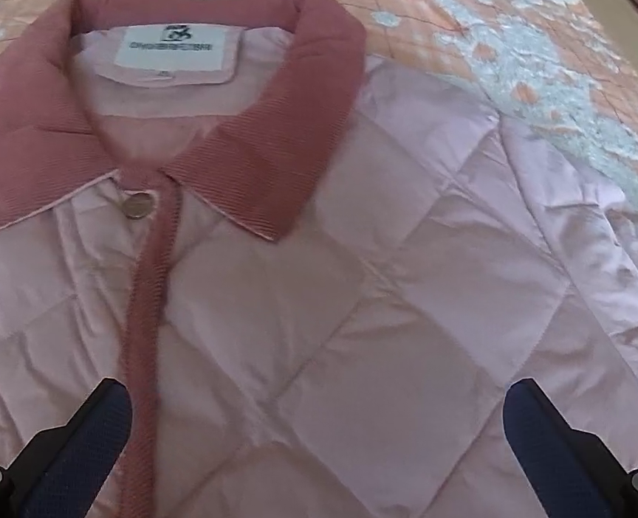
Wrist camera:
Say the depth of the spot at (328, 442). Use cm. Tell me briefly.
Close to 15.9 cm.

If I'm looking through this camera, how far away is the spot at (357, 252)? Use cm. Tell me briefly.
19.8 cm, roughly.

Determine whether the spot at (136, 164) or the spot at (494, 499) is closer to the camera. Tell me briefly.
The spot at (494, 499) is in front.

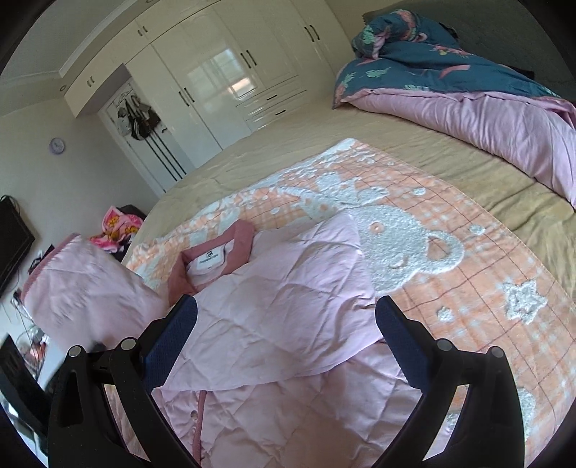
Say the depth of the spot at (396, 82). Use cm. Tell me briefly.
Close to 54.7 cm.

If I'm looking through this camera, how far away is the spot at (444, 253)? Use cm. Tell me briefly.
23.2 cm, roughly.

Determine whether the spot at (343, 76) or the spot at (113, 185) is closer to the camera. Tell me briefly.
The spot at (343, 76) is in front.

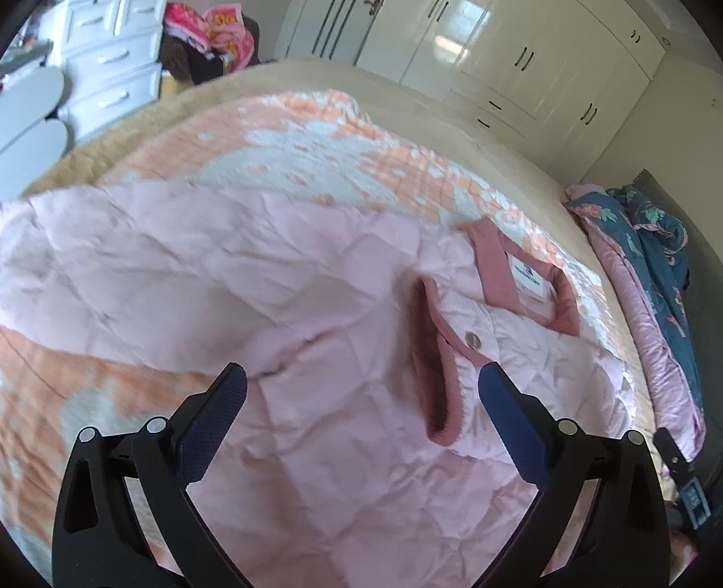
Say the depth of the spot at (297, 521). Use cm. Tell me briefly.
Close to 11.6 cm.

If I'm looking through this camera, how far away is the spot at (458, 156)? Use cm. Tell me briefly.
68.7 cm, roughly.

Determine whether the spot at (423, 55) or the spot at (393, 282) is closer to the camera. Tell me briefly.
The spot at (393, 282) is in front.

